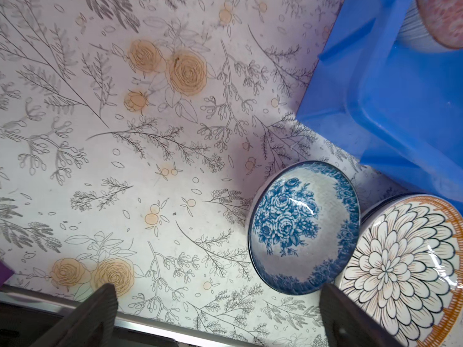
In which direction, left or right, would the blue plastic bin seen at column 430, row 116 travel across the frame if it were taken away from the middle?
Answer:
right
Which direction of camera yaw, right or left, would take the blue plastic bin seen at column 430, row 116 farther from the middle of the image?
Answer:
left
